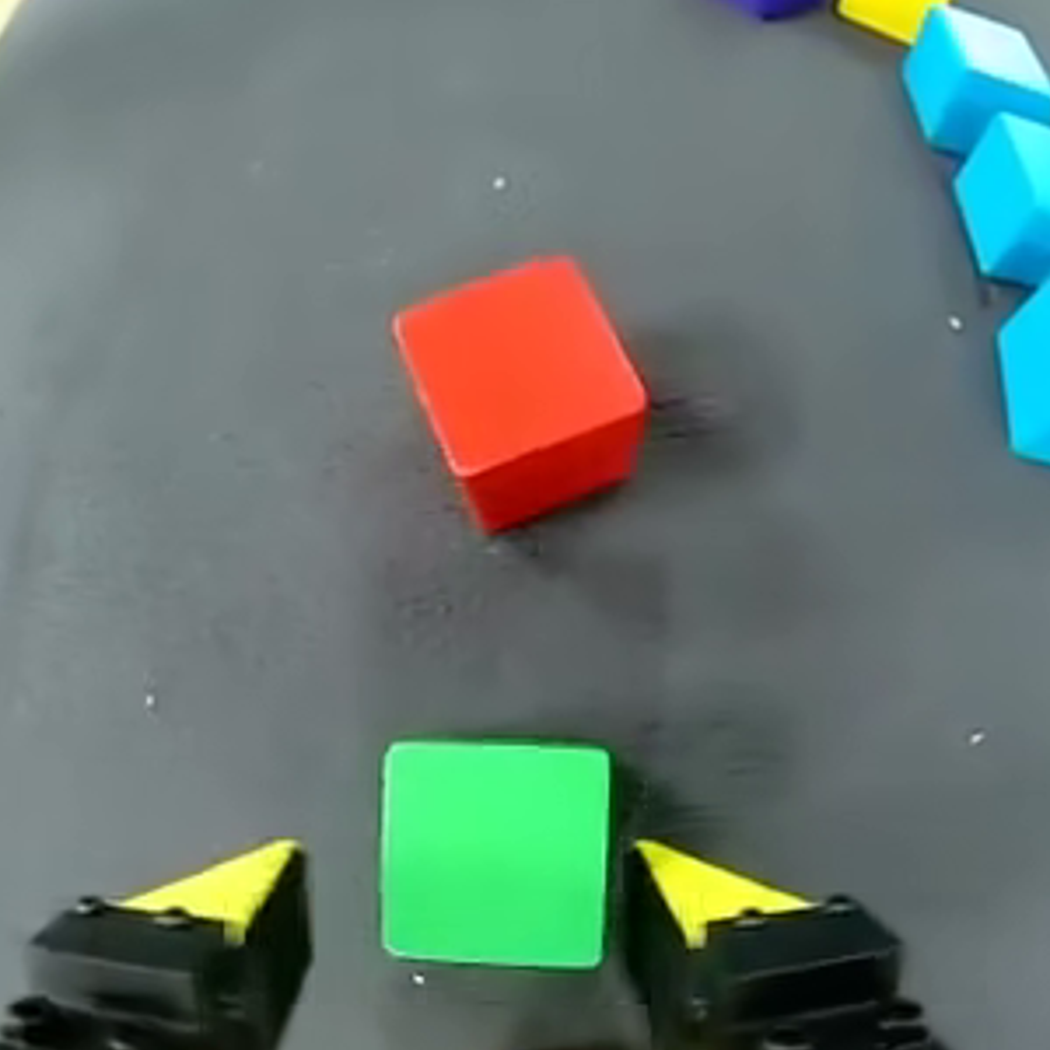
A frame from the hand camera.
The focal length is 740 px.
If the gripper fingers can only open to 13 mm, is the green cube @ x=498, y=855 too wide to fit between them? Return JSON.
Answer: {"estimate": true}
On the screen, to get to the green cube @ x=498, y=855, which vertical direction does the worktop @ x=120, y=299 need to take? Return JSON.
Answer: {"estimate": "down"}
Consider the worktop @ x=120, y=299. Is the green cube @ x=498, y=855 to its right or its left in the image? Return JSON.
Answer: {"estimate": "right"}
Judging by depth from the camera, is the worktop @ x=120, y=299 farther or closer than the green cube @ x=498, y=855? Return JSON.
Answer: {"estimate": "farther"}
